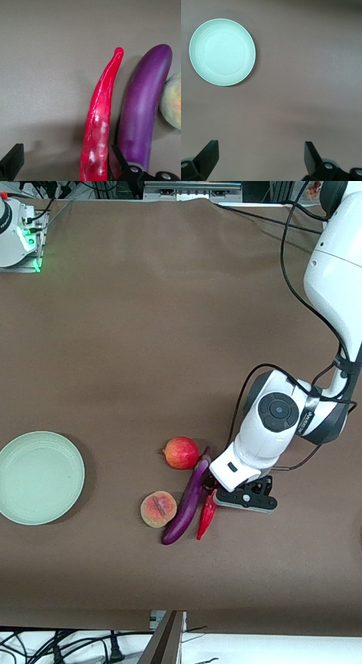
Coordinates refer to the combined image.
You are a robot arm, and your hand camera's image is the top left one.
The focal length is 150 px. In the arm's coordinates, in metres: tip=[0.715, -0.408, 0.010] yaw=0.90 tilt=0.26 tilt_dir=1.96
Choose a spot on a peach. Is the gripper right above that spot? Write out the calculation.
Peach: pixel (180, 100)
Going straight down, the gripper lands at: (66, 144)
Error right in the picture ≈ 0.115 m
Error up in the picture ≈ 0.050 m
Picture right, in the arm's axes = (cos(yaw), sin(yaw)) = (cos(0.90), sin(0.90)) = (0.622, 0.783)
Picture up, in the arm's axes = (-sin(yaw), cos(yaw)) = (-0.783, 0.622)
Move = error right · picture right + error up · picture up = 0.115 · (0.622, 0.783) + 0.050 · (-0.783, 0.622) = (0.032, 0.121) m
Goal = tip + move = (0.715, -0.408) + (0.032, 0.121) = (0.747, -0.287) m
Distance to move = √(0.032² + 0.121²) = 0.125 m
Lined up (within 0.02 m)? 0.125 ≥ 0.02, so no
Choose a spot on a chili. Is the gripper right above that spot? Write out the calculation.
Chili: pixel (103, 113)
Going straight down, the gripper lands at: (66, 144)
Error right in the picture ≈ 0.041 m
Error up in the picture ≈ 0.038 m
Picture right, in the arm's axes = (cos(yaw), sin(yaw)) = (cos(0.90), sin(0.90)) = (0.622, 0.783)
Picture up, in the arm's axes = (-sin(yaw), cos(yaw)) = (-0.783, 0.622)
Move = error right · picture right + error up · picture up = 0.041 · (0.622, 0.783) + 0.038 · (-0.783, 0.622) = (-0.004, 0.056) m
Goal = tip + move = (0.715, -0.408) + (-0.004, 0.056) = (0.711, -0.352) m
Distance to move = √((-0.004)² + 0.056²) = 0.056 m
Lined up (within 0.02 m)? 0.056 ≥ 0.02, so no
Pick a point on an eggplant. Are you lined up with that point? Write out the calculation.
Eggplant: pixel (143, 106)
Going straight down, the gripper lands at: (66, 144)
Error right in the picture ≈ 0.083 m
Error up in the picture ≈ 0.044 m
Picture right, in the arm's axes = (cos(yaw), sin(yaw)) = (cos(0.90), sin(0.90)) = (0.622, 0.783)
Picture up, in the arm's axes = (-sin(yaw), cos(yaw)) = (-0.783, 0.622)
Move = error right · picture right + error up · picture up = 0.083 · (0.622, 0.783) + 0.044 · (-0.783, 0.622) = (0.017, 0.092) m
Goal = tip + move = (0.715, -0.408) + (0.017, 0.092) = (0.732, -0.316) m
Distance to move = √(0.017² + 0.092²) = 0.094 m
Lined up (within 0.02 m)? 0.094 ≥ 0.02, so no
